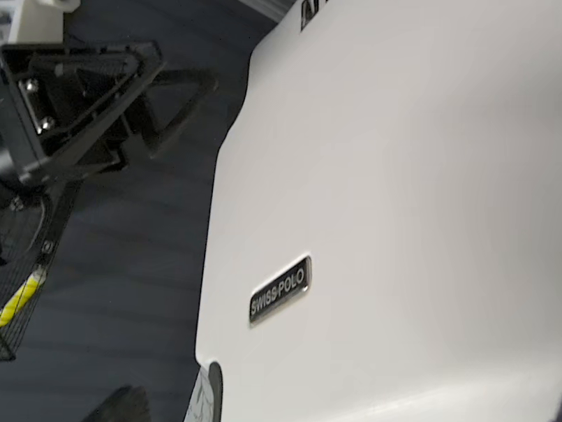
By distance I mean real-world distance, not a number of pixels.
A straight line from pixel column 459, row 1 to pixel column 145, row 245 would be 0.73 m long.
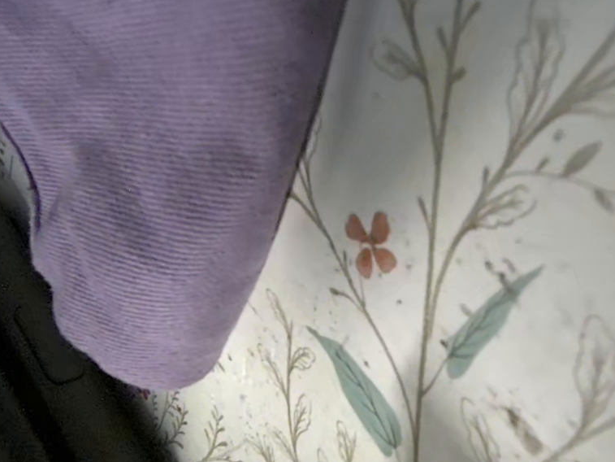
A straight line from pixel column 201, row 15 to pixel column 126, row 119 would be 0.03 m long.
